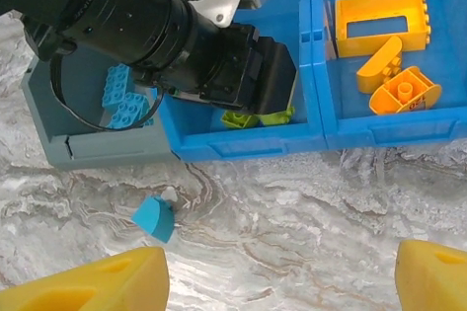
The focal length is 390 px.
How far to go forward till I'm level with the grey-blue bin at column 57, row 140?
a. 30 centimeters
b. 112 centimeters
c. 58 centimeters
a
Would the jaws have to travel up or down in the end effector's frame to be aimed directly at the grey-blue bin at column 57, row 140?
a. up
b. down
b
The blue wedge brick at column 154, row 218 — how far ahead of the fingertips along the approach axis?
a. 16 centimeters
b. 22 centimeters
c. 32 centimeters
b
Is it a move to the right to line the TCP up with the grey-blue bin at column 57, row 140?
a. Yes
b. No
b
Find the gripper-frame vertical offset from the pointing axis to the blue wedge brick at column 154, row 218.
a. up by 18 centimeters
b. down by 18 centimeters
b
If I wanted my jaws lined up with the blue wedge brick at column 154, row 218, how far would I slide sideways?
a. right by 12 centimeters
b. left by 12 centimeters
b
